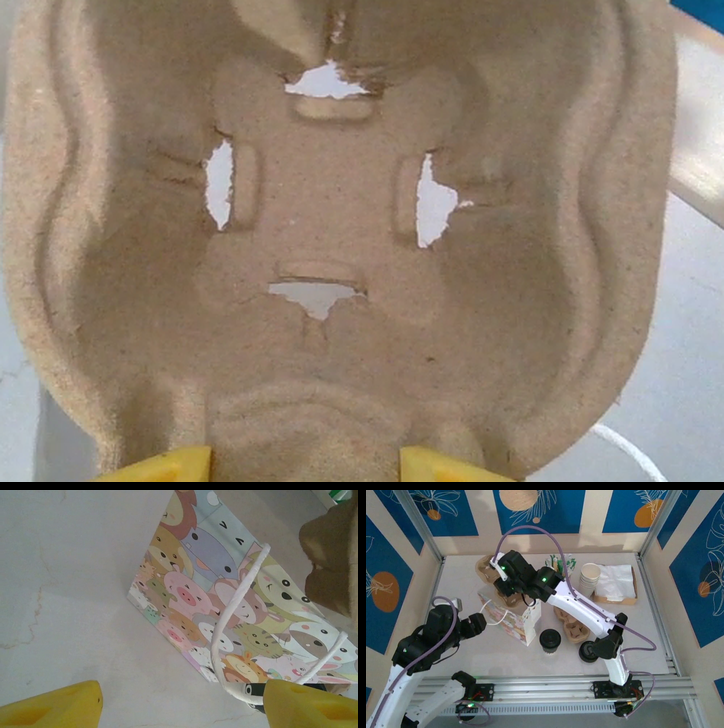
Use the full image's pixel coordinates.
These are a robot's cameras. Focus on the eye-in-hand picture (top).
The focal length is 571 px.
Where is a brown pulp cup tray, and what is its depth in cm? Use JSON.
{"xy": [330, 213], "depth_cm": 12.1}
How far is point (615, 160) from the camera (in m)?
0.082
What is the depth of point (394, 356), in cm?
10.6
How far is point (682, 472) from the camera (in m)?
0.404
